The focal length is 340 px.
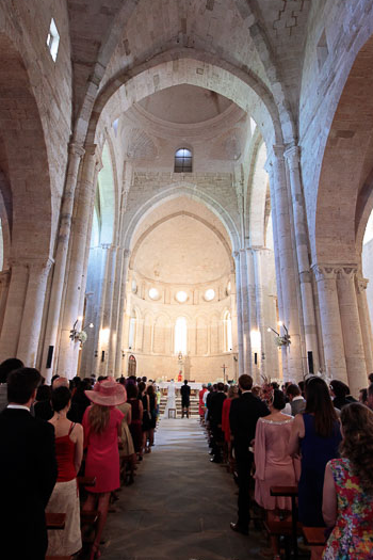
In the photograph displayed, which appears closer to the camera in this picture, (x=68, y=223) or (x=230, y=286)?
(x=68, y=223)

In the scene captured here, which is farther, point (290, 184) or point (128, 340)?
point (128, 340)

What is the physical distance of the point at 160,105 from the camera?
24883 mm

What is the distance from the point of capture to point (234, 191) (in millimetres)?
24161

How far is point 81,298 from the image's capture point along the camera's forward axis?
39.2 ft

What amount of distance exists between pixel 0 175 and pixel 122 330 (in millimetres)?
12684

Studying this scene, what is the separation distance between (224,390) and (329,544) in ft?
27.3

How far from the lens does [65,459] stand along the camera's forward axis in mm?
3041

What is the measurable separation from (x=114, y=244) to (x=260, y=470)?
19326 mm

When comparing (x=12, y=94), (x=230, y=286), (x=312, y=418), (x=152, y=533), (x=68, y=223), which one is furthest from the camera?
(x=230, y=286)

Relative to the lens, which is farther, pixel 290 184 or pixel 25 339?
pixel 290 184

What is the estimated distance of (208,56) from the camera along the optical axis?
50.0ft

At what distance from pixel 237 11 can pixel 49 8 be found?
7.42 meters

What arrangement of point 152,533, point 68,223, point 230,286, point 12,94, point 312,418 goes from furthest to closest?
point 230,286 → point 68,223 → point 12,94 → point 152,533 → point 312,418

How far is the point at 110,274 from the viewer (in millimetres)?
21380

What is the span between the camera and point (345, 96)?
340 inches

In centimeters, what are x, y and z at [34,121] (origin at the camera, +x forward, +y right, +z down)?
(927, -418, -437)

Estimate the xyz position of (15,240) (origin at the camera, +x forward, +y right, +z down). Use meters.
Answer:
(10.61, -5.38, -1.24)

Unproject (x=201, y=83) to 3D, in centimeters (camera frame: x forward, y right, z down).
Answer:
(1663, 74, -957)

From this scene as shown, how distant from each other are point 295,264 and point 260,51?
8242 millimetres

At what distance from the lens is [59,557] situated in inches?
101

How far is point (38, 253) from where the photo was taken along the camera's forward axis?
1057 centimetres

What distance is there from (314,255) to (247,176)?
1314cm
